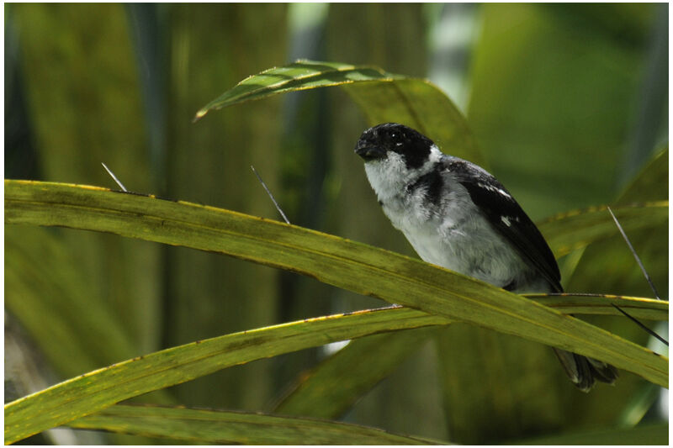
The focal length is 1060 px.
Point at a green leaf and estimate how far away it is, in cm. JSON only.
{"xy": [288, 256], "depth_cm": 26.8}
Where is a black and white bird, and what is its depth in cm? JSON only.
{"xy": [463, 224], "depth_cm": 35.1}
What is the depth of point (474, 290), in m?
0.27
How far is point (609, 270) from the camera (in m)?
0.40
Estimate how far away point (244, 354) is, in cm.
28.4
